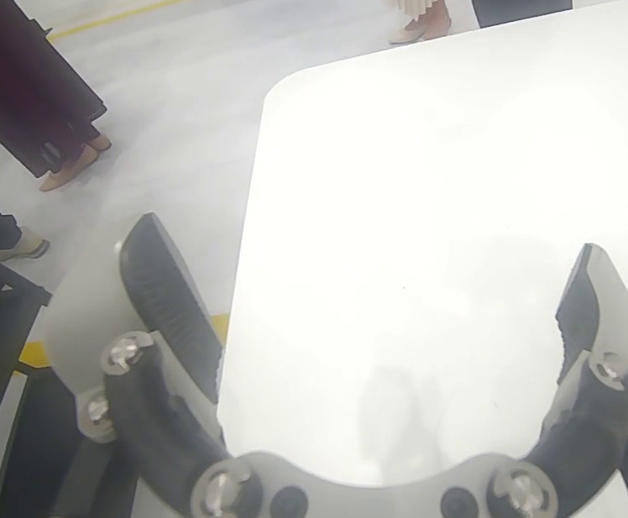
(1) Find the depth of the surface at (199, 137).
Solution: 1.62 m.
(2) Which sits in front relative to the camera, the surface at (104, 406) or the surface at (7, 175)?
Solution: The surface at (104, 406).
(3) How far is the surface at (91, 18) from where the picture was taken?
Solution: 2.89 m.
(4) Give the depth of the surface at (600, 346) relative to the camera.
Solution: 0.08 m.
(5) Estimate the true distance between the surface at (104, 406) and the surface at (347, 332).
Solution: 0.20 m.
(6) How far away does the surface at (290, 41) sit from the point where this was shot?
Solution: 1.87 m.
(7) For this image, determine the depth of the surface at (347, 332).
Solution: 0.27 m.
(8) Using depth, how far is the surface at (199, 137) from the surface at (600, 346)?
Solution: 1.69 m.
